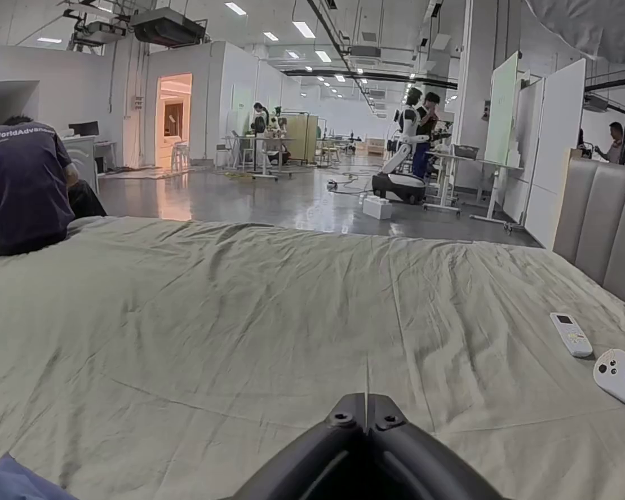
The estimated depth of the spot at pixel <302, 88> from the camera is 6.7m.
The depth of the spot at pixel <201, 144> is 6.6m.
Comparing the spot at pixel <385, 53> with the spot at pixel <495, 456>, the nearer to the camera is the spot at pixel <495, 456>.
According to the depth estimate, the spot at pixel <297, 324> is 0.5m from the camera.
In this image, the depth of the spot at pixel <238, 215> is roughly 3.4m.
